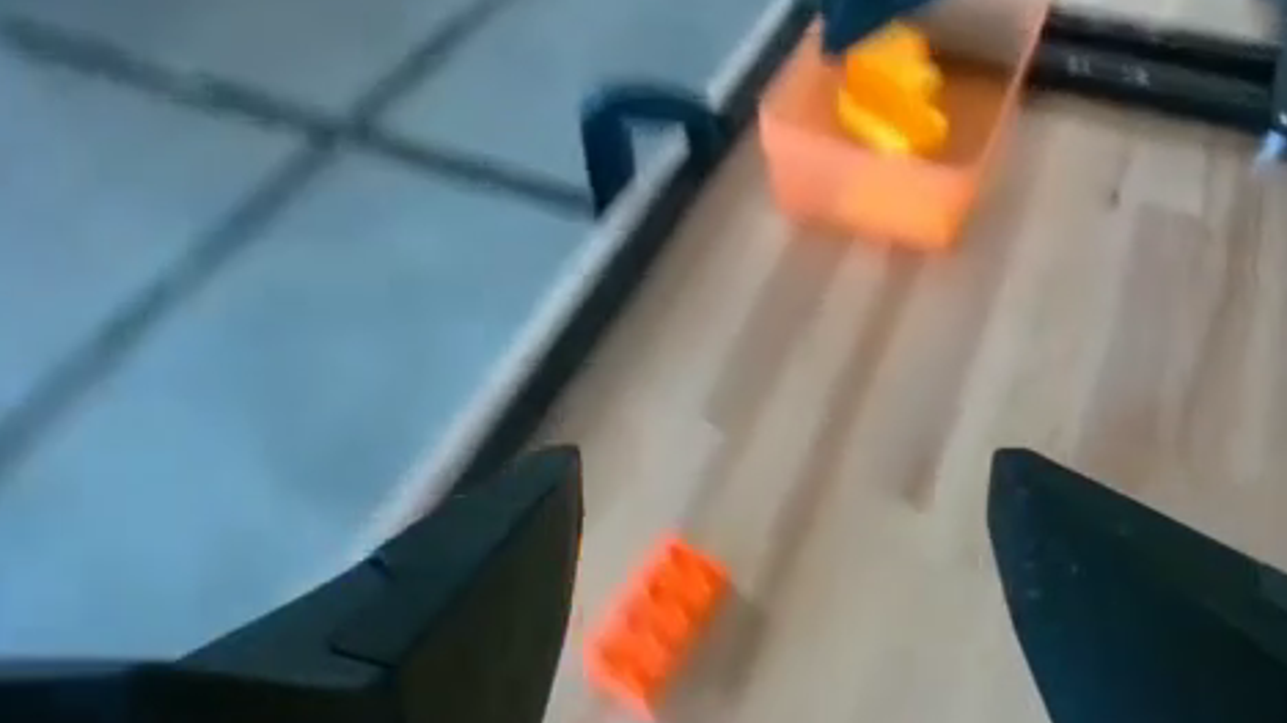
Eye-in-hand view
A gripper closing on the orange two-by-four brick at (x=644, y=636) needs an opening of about 34mm.
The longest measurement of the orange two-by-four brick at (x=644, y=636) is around 64mm.
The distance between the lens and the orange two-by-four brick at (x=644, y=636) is 353mm.
